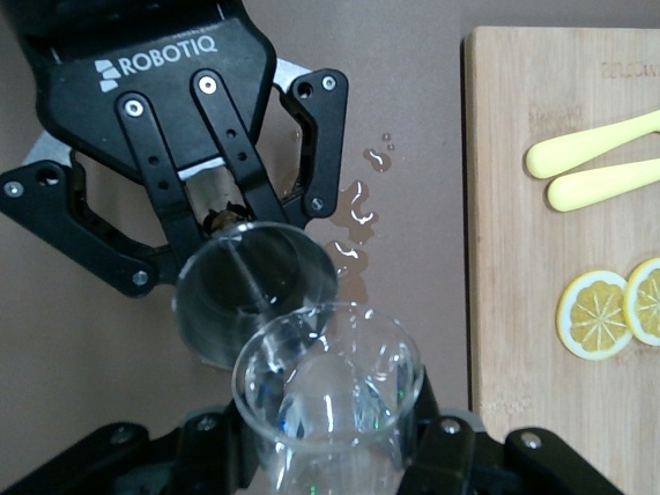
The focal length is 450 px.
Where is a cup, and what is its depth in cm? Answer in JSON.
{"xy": [327, 381], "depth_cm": 14.2}
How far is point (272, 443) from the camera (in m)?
0.11
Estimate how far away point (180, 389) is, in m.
0.27
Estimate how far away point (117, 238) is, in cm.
15.8
